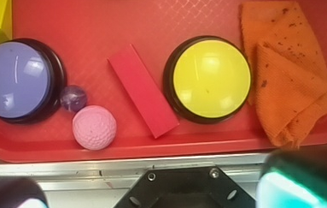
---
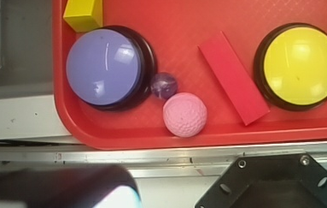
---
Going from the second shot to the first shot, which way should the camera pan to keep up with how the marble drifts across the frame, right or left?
left
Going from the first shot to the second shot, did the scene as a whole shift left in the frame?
no
